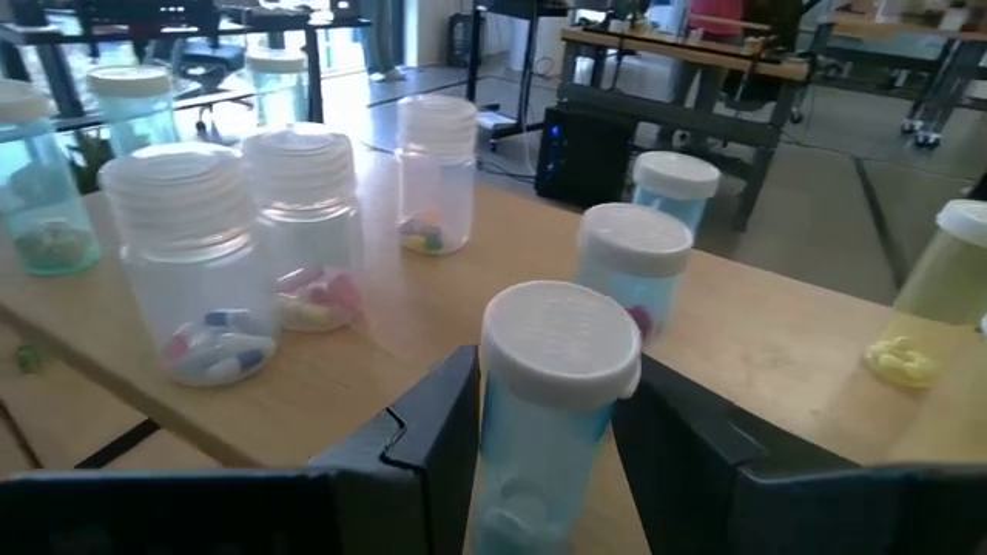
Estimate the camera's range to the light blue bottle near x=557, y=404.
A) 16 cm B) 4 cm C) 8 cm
C
